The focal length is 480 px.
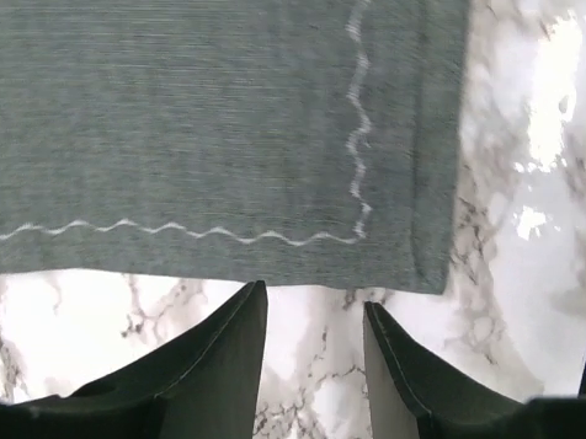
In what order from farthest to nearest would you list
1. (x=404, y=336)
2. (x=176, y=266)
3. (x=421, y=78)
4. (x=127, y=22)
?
1. (x=176, y=266)
2. (x=127, y=22)
3. (x=421, y=78)
4. (x=404, y=336)

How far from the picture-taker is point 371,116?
0.179 metres

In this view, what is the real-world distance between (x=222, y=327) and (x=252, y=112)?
10.1 centimetres

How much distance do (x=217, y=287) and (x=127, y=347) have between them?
6.9cm

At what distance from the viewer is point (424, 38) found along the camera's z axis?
0.541 feet

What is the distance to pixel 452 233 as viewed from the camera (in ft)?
0.614

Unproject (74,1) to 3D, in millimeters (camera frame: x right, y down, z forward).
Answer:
(-82, -82, 192)

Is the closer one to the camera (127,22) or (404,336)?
(404,336)

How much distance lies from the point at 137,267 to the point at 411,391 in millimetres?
182

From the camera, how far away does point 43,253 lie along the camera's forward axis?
0.244 metres

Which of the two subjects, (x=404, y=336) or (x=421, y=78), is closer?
(x=404, y=336)

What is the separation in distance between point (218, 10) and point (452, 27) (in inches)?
3.25

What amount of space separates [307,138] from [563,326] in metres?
0.131

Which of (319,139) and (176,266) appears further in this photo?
(176,266)

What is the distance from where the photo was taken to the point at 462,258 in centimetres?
19.0

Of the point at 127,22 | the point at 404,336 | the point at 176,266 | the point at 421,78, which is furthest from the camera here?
the point at 176,266

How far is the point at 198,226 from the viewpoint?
0.216 meters

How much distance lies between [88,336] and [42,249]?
0.170 feet

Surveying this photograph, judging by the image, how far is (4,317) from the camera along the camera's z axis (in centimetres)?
26.9

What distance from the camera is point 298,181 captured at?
0.643 feet

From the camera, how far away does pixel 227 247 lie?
0.709 feet

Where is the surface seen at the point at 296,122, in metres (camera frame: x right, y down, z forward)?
(0.001, -0.037, 0.187)

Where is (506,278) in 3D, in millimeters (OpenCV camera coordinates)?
(87, 24, 188)
